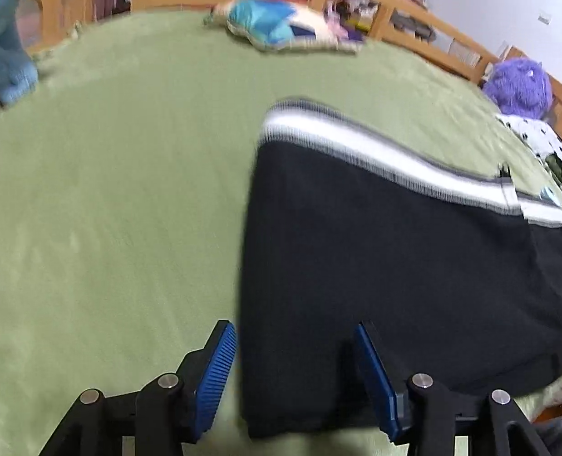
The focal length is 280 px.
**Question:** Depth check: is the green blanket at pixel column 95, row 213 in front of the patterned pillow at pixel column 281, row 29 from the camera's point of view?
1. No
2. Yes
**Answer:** 2

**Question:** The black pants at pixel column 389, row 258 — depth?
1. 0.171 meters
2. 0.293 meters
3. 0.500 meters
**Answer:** 1

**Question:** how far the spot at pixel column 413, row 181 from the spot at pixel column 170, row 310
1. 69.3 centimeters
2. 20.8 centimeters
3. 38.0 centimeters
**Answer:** 2

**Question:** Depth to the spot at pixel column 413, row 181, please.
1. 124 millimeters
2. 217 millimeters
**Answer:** 2

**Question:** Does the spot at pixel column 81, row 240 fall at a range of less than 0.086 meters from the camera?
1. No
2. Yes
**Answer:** 1

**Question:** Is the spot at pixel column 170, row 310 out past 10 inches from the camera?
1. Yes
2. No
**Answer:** 2

